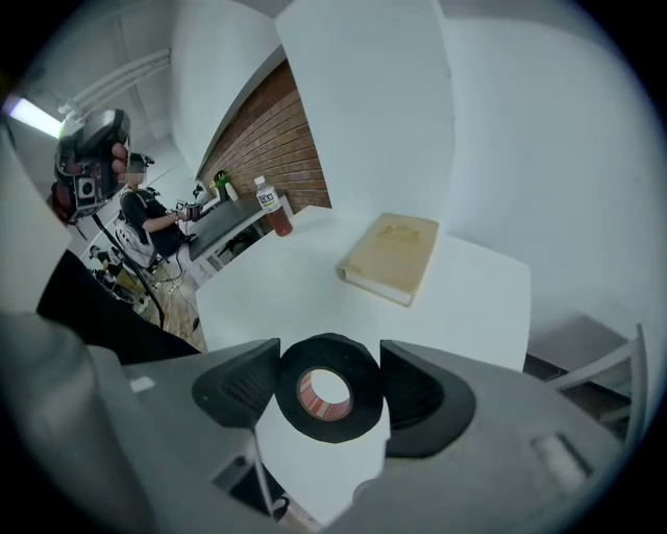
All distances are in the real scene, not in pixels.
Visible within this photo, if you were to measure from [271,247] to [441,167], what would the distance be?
0.569 m

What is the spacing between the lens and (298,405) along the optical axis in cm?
7.8

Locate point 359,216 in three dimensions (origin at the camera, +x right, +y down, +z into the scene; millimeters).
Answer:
(103, -179, 553)

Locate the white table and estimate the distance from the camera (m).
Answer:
(313,287), 0.386 m

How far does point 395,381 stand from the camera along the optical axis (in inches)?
2.49

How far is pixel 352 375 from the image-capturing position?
0.075 metres

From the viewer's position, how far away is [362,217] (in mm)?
542

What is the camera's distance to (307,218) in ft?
2.098

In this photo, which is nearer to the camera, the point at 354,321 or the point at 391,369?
the point at 391,369

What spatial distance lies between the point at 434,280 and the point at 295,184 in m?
1.003

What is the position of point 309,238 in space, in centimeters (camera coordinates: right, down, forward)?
(-7.4, -9.5, 53.7)

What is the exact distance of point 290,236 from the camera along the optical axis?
580 millimetres

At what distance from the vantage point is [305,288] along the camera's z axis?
0.389 metres

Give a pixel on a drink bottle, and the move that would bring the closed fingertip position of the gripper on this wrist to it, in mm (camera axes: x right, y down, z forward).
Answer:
(273, 209), offset (-180, -239, 379)

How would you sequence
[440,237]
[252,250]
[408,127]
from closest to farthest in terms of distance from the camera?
[408,127] → [440,237] → [252,250]

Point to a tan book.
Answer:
[388,259]

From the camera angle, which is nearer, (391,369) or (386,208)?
(391,369)

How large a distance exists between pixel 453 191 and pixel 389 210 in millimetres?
194

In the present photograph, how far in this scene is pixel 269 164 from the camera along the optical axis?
1.001 m

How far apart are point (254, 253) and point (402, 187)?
54.0 centimetres
